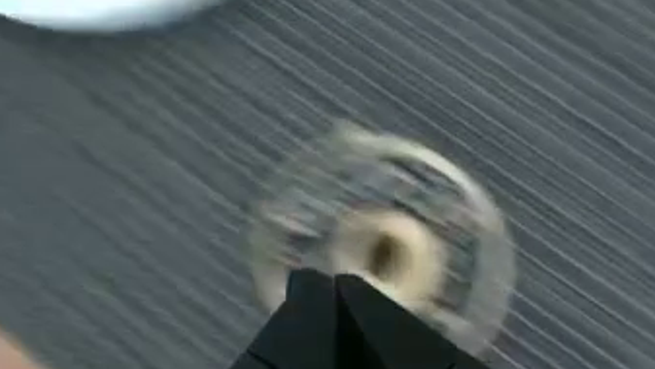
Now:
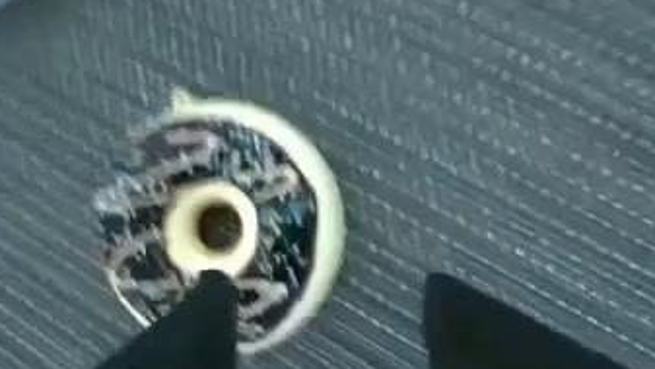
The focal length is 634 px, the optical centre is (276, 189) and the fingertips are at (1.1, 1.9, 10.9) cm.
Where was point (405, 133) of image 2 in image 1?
[545, 189]
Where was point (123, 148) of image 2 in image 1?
[286, 173]
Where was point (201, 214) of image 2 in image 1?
[378, 241]
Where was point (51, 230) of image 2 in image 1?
[195, 245]
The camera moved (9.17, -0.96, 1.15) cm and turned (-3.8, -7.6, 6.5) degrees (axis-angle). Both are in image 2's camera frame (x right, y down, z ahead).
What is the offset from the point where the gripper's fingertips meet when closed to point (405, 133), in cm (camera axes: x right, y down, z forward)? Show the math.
Same point in image 1: (545, 189)
Lens distortion: small
With the camera's turn undone = (545, 189) rotated by (3.8, 7.6, -6.5) degrees = (648, 108)
Shift in x = 648 - 405 = 243 px
Pixels from centre = 648 - 276 = 372 px
Depth = (focal length * move right - pixels from centre * move ahead) / shift = (634 * 9.17 - 372 * 1.15) / 243 = (5813.78 - 427.8) / 243 = 5385.98 / 243 = 22.2 cm
Right of the camera = (x - centre x) * depth / focal length = (405 - 276) * 22.2 / 634 = 4.5 cm
Down from the camera = (y - centre y) * depth / focal length = (133 - 189) * 22.2 / 634 = -2.0 cm
From the fingertips = (right, down, depth) - fingertips = (4.5, -2.0, 22.2) - (1.1, 1.9, 10.9) = (3.4, -3.9, 11.3) cm
If I closed now, would that point be between the fingertips? no
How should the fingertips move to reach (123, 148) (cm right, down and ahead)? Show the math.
Same point in image 1: (286, 173)
Lens distortion: small
With the camera's turn undone = (286, 173) rotated by (3.8, 7.6, -6.5) degrees = (367, 125)
Shift in x = 367 - 123 = 244 px
Pixels from centre = 367 - 276 = 91 px
Depth = (focal length * move right - pixels from centre * move ahead) / shift = (634 * 9.17 - 91 * 1.15) / 244 = (5813.78 - 104.65) / 244 = 5709.13 / 244 = 23.4 cm
Right of the camera = (x - centre x) * depth / focal length = (123 - 276) * 23.4 / 634 = -5.6 cm
Down from the camera = (y - centre y) * depth / focal length = (148 - 189) * 23.4 / 634 = -1.5 cm
From the fingertips = (right, down, depth) - fingertips = (-5.6, -1.5, 23.4) - (1.1, 1.9, 10.9) = (-6.7, -3.4, 12.5) cm
If I closed now, would that point be between the fingertips? no
